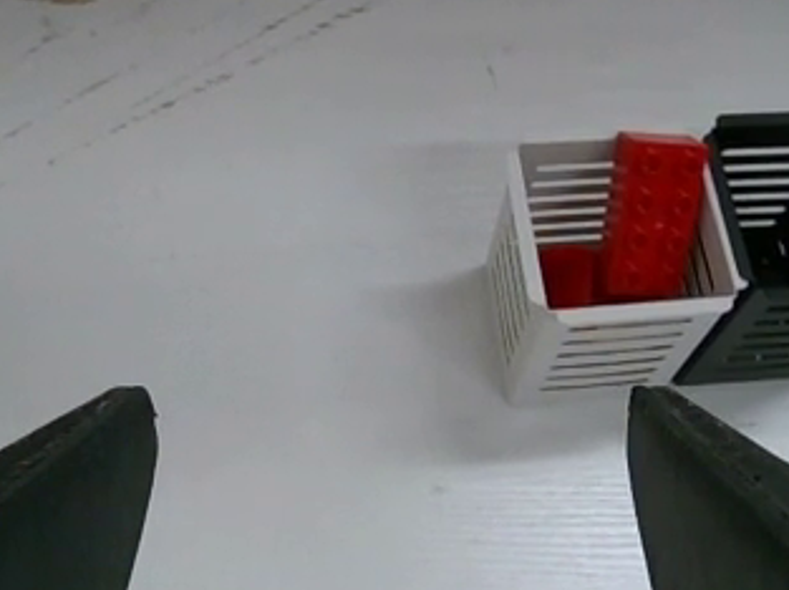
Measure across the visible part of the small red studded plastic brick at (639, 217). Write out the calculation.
Real size ≈ 3.6 cm
Edges: (608, 213), (696, 225)
Apparent size = √((696 − 608)² + (225 − 213)²) = 89 px
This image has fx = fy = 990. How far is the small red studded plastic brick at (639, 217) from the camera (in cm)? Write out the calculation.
Distance from the camera = focal length × real size ÷ apparent size = 990 × 3.6 ÷ 89 = 40.0 cm
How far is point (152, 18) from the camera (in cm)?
55.0
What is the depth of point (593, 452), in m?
0.454
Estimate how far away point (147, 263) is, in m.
0.482
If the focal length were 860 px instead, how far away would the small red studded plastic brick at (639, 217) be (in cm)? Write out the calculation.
Distance from the camera = focal length × real size ÷ apparent size = 860 × 3.6 ÷ 89 = 34.8 cm
